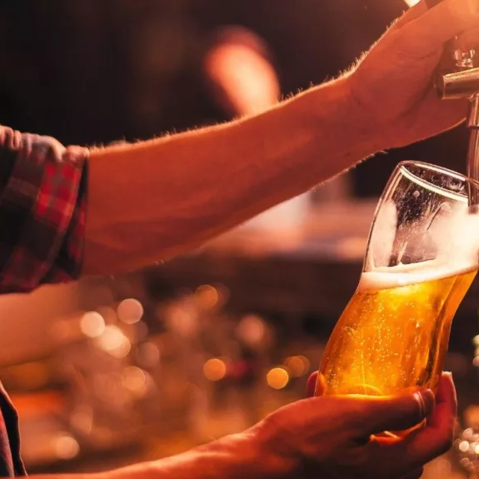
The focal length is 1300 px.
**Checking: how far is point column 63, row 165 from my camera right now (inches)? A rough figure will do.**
about 47 in

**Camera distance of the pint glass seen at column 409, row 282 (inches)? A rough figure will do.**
about 35 in

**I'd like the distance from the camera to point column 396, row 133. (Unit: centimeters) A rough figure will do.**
about 110 cm

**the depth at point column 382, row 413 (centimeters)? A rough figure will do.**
about 85 cm

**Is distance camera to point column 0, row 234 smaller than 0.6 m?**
nope

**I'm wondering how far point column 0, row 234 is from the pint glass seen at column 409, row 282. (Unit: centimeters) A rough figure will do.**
about 47 cm

